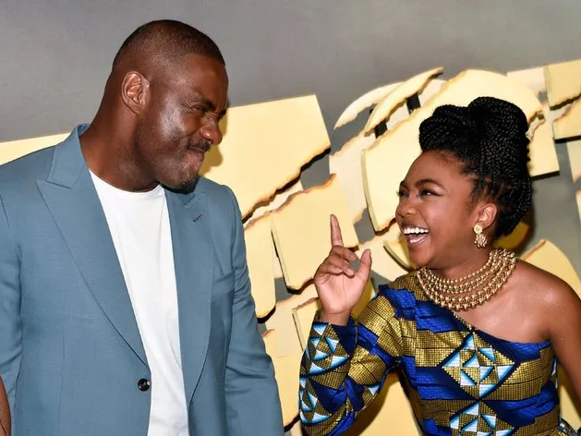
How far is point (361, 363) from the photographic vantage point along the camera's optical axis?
8.48 ft

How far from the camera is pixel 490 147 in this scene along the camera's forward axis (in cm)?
256

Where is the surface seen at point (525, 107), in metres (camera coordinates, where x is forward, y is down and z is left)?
(3.34, -0.45, -0.95)

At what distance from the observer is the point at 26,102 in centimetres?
275

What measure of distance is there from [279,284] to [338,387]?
0.68 metres

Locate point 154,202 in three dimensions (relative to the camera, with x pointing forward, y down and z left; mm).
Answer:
(2398, -44, 394)

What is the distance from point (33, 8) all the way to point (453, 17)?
5.25ft

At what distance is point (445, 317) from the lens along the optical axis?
8.57 feet

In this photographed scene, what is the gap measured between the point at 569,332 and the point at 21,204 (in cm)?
167

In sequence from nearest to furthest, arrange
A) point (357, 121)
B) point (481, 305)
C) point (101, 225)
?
point (101, 225), point (481, 305), point (357, 121)

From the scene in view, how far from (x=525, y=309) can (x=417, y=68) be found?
1121mm

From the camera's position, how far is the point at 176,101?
7.27 feet

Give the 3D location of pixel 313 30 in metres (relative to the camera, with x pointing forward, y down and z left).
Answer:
(3.09, -0.70, -0.09)

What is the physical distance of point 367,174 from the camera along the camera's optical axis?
314 cm

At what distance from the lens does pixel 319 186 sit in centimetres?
311

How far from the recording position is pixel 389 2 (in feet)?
10.5

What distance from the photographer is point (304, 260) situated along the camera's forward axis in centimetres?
308

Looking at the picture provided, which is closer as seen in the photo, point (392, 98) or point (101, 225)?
point (101, 225)

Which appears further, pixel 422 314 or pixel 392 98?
pixel 392 98

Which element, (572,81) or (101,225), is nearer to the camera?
(101,225)

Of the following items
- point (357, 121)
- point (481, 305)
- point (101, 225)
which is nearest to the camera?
point (101, 225)

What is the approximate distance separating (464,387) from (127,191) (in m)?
1.18

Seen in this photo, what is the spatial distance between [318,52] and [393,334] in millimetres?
1118
